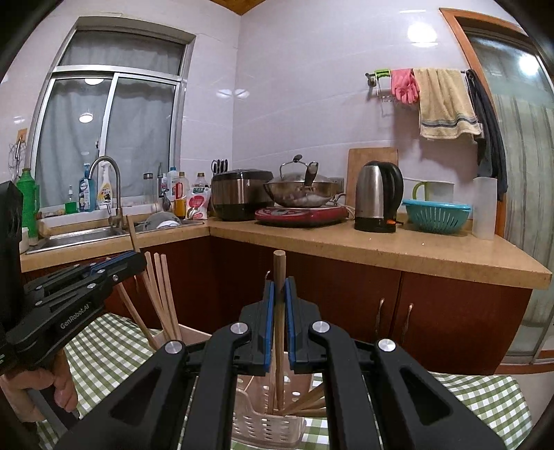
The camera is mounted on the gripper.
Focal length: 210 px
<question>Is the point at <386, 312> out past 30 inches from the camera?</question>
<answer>no</answer>
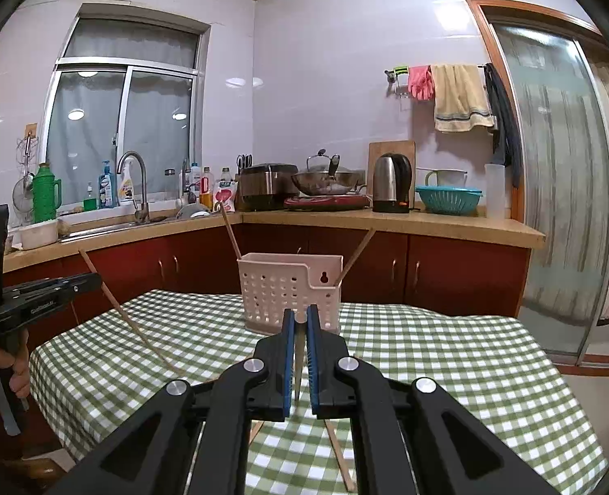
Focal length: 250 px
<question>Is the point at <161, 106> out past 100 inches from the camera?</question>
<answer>no</answer>
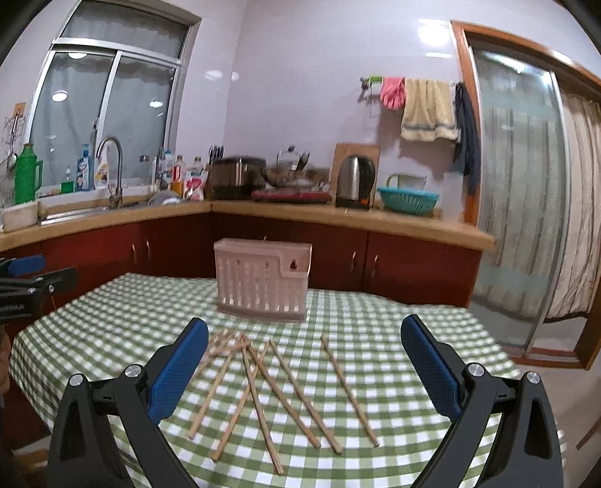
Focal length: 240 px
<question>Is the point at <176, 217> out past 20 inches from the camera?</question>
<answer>yes</answer>
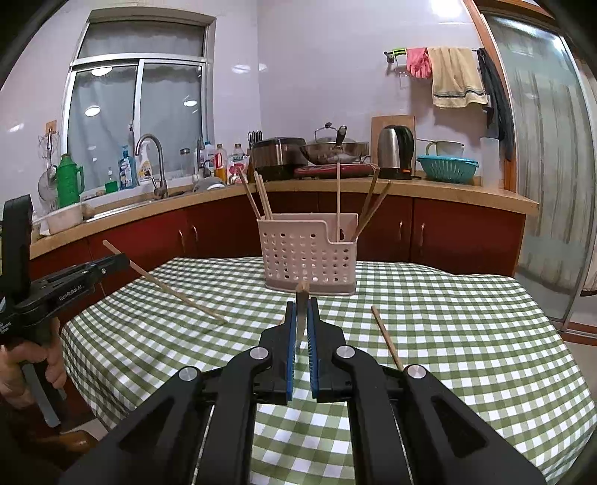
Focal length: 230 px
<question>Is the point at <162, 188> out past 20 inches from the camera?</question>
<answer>yes</answer>
